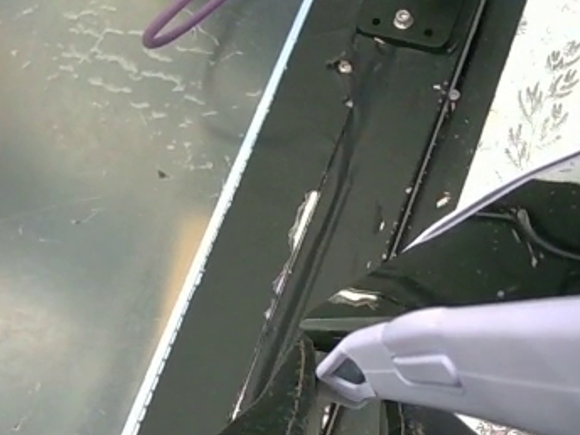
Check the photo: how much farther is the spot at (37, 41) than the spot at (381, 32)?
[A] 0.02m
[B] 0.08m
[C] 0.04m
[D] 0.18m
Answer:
[B] 0.08m
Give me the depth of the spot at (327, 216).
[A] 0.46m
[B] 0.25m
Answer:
[A] 0.46m
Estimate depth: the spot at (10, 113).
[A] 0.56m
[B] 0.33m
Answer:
[A] 0.56m
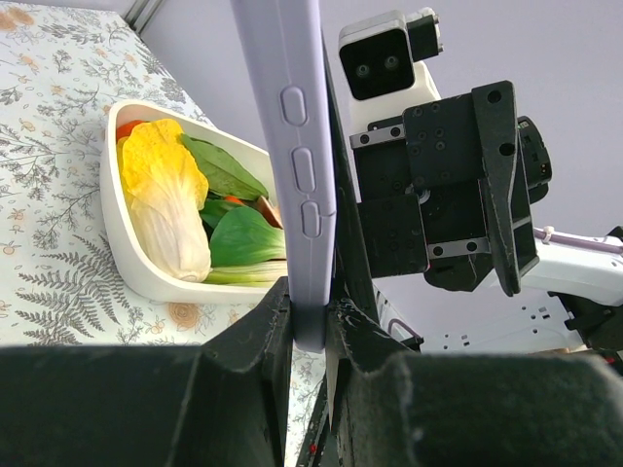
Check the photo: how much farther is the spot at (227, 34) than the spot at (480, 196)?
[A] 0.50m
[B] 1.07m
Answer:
[A] 0.50m
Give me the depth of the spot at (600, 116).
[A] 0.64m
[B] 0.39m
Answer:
[A] 0.64m
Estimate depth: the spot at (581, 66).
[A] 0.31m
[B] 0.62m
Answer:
[B] 0.62m
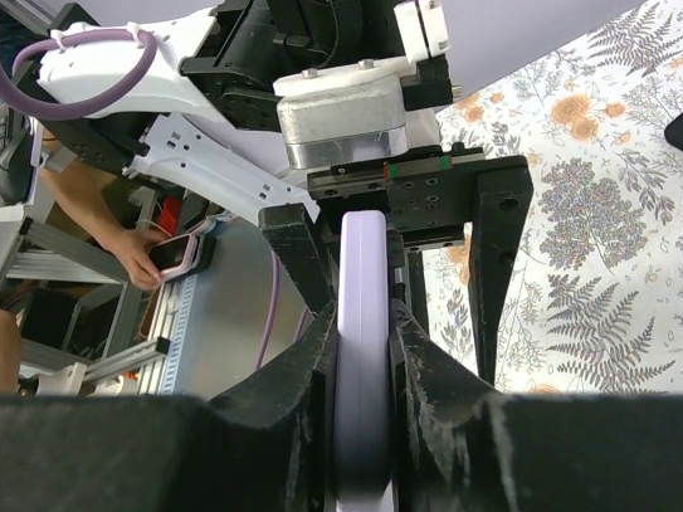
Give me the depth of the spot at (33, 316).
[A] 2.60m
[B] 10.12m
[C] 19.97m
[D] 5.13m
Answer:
[A] 2.60m
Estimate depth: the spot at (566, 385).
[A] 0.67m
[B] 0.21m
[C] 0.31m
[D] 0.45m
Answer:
[D] 0.45m
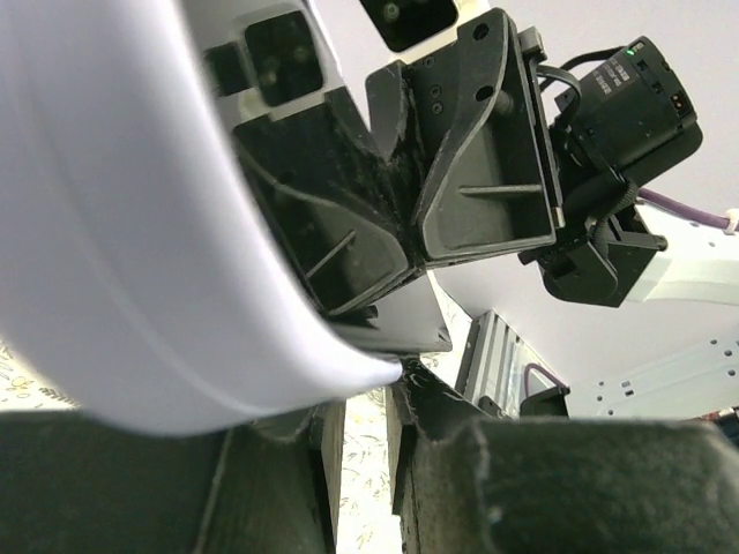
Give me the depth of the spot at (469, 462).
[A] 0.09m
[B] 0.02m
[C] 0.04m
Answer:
[C] 0.04m
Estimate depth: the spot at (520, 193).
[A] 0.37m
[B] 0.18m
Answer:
[B] 0.18m
